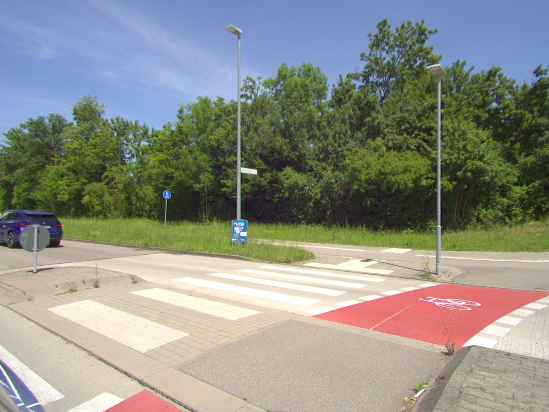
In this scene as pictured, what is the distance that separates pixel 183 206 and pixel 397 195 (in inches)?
799

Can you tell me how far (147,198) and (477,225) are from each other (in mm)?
29530

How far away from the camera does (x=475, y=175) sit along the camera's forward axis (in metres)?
17.5

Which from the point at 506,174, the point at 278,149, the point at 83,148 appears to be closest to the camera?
the point at 506,174

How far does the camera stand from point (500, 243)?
14.6 meters

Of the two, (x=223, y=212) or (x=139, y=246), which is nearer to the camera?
(x=139, y=246)

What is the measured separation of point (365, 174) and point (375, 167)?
65 centimetres

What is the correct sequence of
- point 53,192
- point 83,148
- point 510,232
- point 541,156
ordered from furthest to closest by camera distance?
point 53,192 > point 83,148 > point 541,156 > point 510,232

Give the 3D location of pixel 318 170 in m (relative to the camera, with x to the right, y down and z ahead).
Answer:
(2.96, -2.26, 22.71)

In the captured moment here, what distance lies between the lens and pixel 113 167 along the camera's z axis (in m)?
42.9

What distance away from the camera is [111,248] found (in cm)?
1631

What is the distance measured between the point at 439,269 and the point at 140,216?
33.6 meters

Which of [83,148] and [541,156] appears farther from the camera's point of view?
[83,148]

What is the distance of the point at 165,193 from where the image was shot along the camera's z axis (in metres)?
25.4

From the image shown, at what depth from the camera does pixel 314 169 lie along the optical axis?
2271 cm

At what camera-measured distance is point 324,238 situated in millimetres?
17468

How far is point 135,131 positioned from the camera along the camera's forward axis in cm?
4452

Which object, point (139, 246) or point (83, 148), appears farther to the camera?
point (83, 148)

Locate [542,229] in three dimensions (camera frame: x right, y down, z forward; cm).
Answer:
(1364, 115, 1731)

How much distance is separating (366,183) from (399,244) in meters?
5.50

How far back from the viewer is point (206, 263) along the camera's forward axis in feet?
36.0

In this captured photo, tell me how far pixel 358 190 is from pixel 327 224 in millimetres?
3212

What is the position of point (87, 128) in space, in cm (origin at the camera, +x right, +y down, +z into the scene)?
(-2551, -1025, 4683)
